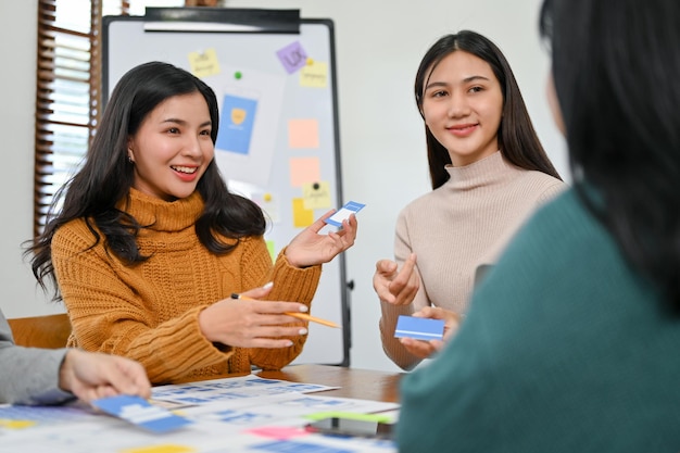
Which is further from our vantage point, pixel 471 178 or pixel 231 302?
pixel 471 178

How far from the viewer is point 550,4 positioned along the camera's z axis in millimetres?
610

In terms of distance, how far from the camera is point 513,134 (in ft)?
5.94

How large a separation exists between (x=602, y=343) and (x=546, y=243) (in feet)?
0.26

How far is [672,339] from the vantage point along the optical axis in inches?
21.3

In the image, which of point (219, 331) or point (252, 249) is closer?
point (219, 331)

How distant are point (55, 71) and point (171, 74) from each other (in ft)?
3.95

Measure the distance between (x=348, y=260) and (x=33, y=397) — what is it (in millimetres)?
2176

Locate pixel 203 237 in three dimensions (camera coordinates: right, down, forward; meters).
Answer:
(-0.31, 0.02, 1.75)

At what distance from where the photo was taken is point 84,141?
9.41 ft

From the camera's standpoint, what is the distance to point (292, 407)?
1059 millimetres

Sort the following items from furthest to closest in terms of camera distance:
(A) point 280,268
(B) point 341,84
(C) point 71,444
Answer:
(B) point 341,84, (A) point 280,268, (C) point 71,444

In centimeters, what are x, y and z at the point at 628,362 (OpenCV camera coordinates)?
(20, 10, 54)

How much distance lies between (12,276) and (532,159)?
1748 millimetres

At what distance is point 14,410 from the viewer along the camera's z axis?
1.04m

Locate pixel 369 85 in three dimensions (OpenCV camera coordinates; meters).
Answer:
(0.13, -0.59, 3.22)

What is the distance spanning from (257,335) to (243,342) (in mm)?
26

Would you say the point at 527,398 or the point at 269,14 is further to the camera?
the point at 269,14

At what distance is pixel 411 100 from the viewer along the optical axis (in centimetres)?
318

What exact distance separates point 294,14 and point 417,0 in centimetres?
75

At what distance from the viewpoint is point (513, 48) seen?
3010 mm

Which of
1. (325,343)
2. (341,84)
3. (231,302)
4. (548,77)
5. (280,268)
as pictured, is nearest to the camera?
(548,77)

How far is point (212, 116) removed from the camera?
1.87 meters
